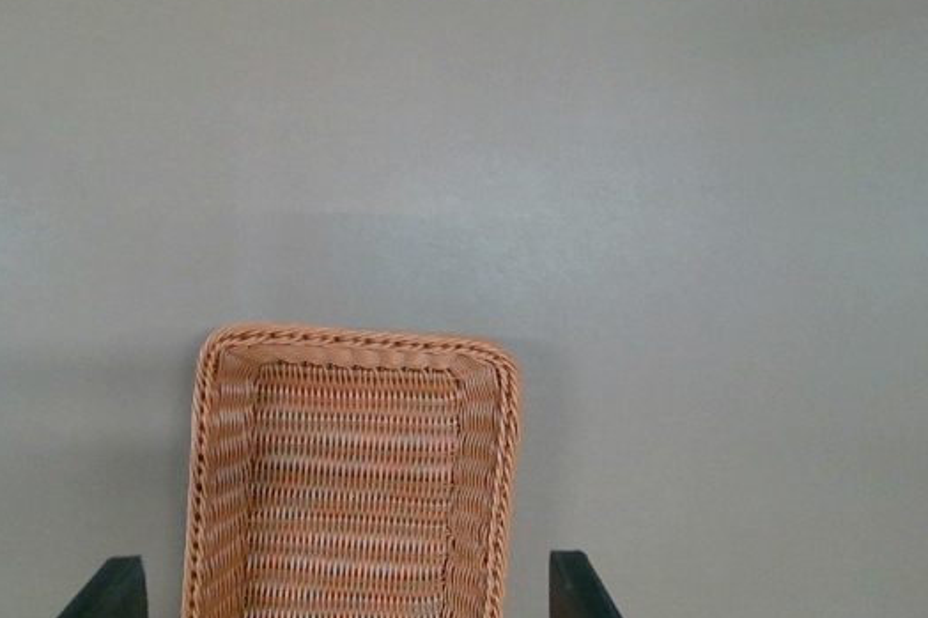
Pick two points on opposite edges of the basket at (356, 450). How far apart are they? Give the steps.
True size ≈ 24.1 cm
Edges: (188, 528), (505, 547)
Size in the image = √((505 - 188)² + (547 - 528)²) = 318 px
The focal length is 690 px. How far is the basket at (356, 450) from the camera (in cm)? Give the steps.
Distance = focal length × true size / size in the image = 690 × 24.1 / 318 = 52.3 cm
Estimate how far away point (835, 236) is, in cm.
57.6
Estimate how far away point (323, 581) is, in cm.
57.6
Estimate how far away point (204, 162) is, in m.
0.565
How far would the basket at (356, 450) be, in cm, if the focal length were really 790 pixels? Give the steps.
Distance = focal length × true size / size in the image = 790 × 24.1 / 318 = 59.9 cm
